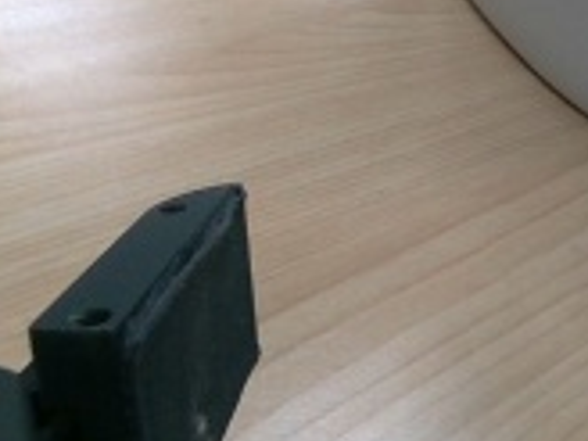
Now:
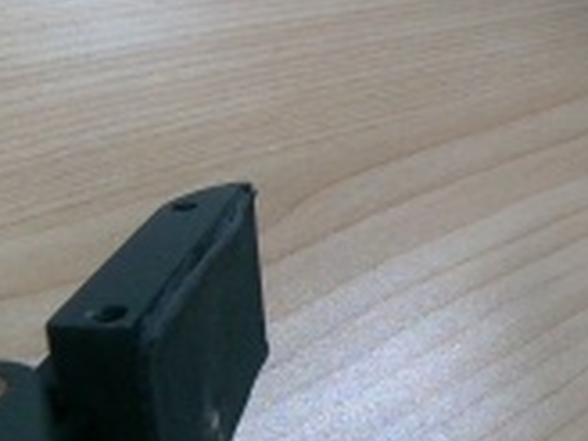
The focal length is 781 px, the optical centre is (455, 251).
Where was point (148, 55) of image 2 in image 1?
[70, 236]
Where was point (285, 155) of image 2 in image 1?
hidden
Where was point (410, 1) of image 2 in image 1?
[307, 151]
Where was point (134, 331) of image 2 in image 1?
on the gripper
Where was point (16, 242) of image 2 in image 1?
out of view
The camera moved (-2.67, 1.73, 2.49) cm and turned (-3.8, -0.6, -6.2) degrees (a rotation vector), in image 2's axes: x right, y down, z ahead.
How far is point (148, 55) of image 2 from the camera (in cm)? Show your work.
Same point in image 1: (70, 236)
Lens distortion: small
Without the rotation = (70, 236) rotated by (3.8, 0.6, 6.2) degrees = (85, 143)
Disparity in y = 143 - 55 = 88 px
Pixels from centre = 143 - 251 = -108 px
Depth = (focal length × move down - pixels from centre × move ahead) / disparity = (781 × 1.73 - (-108) × 2.49) / 88 = (1351.13 - (-268.92)) / 88 = 1620.05 / 88 = 18.4 cm
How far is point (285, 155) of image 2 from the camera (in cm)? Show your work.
Same point in image 1: hidden, so can't triangulate
Depth by eye ≈ 17.3 cm
